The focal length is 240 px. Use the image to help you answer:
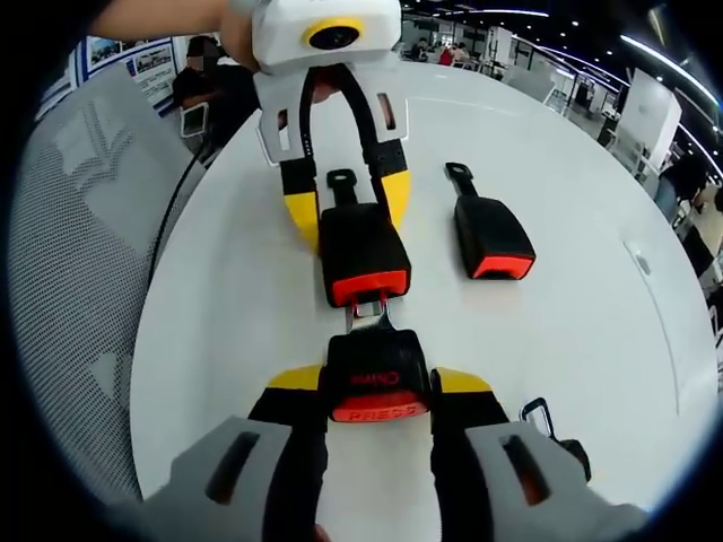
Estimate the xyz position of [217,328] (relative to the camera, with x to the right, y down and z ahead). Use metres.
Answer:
(-0.104, 0.040, 0.138)

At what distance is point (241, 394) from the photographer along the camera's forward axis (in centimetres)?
11.4

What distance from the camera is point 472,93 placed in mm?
516

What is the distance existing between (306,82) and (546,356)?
24.2 centimetres

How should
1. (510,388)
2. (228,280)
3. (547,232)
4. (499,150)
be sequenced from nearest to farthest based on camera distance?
1. (510,388)
2. (228,280)
3. (547,232)
4. (499,150)

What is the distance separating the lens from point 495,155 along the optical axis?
0.288 meters

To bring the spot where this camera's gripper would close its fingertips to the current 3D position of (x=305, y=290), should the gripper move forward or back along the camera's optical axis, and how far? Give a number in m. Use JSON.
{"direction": "forward", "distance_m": 0.034}

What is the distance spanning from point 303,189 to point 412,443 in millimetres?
164

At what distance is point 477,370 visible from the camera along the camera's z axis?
0.129m

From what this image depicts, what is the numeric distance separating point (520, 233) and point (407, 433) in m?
0.155

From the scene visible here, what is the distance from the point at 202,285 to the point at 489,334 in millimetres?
216

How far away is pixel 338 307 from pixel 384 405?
6.7 centimetres

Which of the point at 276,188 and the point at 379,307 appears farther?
the point at 276,188

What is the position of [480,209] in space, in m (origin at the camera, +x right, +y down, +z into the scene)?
(0.088, -0.048, 0.170)

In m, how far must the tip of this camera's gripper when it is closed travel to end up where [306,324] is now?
0.055

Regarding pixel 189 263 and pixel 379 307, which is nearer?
pixel 379 307

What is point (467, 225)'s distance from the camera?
0.165m

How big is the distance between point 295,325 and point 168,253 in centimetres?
16.2

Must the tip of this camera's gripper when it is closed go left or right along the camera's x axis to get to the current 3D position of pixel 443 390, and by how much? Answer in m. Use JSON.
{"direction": "right", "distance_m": 0.026}

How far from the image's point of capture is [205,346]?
0.129 metres

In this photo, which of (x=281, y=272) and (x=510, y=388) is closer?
(x=510, y=388)

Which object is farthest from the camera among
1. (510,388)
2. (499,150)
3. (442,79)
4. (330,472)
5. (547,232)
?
(442,79)

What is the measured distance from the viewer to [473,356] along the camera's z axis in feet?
0.442

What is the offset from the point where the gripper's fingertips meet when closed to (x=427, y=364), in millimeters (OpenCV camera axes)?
(31, -6, 7)

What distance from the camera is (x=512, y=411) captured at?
11.1 centimetres

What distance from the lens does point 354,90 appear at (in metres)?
0.117

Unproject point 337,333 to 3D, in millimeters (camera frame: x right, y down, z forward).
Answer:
(-19, 39, 142)
